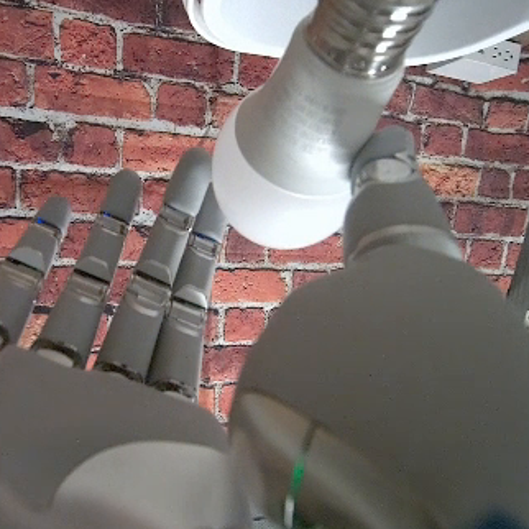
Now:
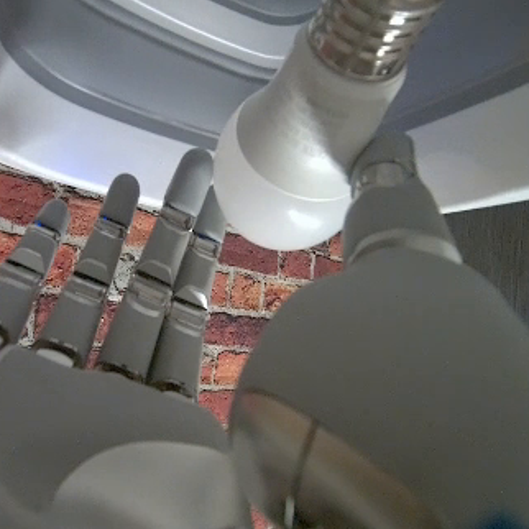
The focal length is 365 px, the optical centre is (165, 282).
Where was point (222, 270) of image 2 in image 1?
hidden
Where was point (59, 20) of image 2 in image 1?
out of view
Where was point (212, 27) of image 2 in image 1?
out of view
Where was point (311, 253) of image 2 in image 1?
[463, 127]
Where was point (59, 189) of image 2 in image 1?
[209, 90]
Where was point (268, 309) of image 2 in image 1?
hidden
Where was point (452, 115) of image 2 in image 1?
out of view
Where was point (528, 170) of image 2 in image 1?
out of view
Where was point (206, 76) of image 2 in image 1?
out of view
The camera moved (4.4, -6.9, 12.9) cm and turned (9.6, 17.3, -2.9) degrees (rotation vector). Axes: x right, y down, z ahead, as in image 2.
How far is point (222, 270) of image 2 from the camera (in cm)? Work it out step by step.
Same point in image 1: hidden, so can't triangulate
Estimated depth ≈ 67.9 cm
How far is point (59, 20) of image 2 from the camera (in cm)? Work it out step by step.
Same point in image 1: out of view, so can't triangulate
Estimated depth ≈ 19.0 cm
